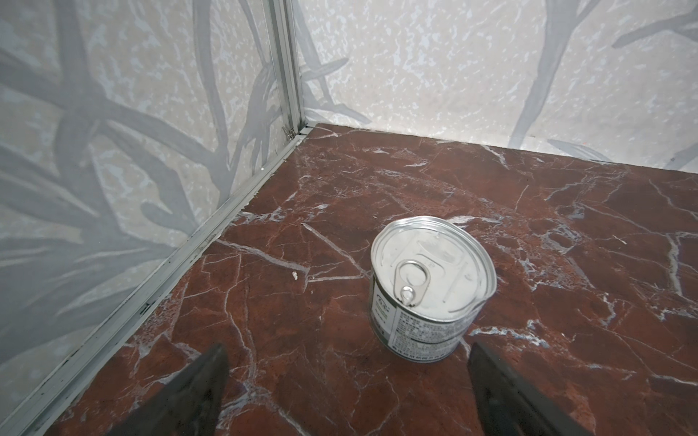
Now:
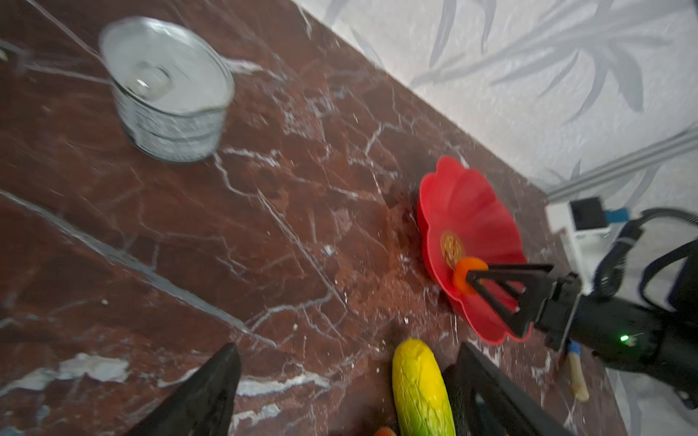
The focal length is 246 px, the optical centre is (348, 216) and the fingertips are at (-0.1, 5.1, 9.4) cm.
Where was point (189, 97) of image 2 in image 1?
[451, 291]
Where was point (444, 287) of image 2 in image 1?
out of view
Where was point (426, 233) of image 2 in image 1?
out of view
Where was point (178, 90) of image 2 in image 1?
[436, 284]
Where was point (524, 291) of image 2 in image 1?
out of view
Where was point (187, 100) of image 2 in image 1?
[452, 297]
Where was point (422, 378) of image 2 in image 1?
out of view
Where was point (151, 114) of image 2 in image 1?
[418, 323]
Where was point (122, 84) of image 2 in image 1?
[392, 295]
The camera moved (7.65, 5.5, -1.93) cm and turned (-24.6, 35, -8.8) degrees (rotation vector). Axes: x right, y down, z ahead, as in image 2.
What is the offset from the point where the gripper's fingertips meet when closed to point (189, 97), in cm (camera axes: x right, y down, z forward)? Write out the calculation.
Match in image 1: (451, 291)
Lens distortion: small
Corrected for the turn = (451, 291) rotated by (24.6, -35, 8.8) degrees = (288, 181)
Parallax in x = 288 - 189 = 99 px
Pixels from centre = 288 - 348 = -60 px
Depth = (focal length * move right - pixels from centre * move ahead) / parallax = (246 * 7.65 - (-60) * (-1.93)) / 99 = (1881.9 - 115.8) / 99 = 1766.1 / 99 = 17.8 cm
Right of the camera ~ -11.5 cm
Down from the camera ~ -8.1 cm
From the fingertips = (right, down, depth) - fingertips = (-11.5, -8.1, 17.8) - (-0.1, 5.1, 9.4) = (-11.4, -13.2, 8.4) cm
Between the fingers? no
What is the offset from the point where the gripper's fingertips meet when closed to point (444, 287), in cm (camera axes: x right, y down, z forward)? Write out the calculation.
Match in image 1: out of view, so can't triangulate
Depth by eye ~ 27.1 cm
Right of the camera ~ 10.6 cm
Down from the camera ~ 7.3 cm
From the fingertips = (right, down, depth) - fingertips = (10.6, 7.3, 27.1) - (-0.1, 5.1, 9.4) = (10.7, 2.2, 17.7) cm
Between the fingers? no
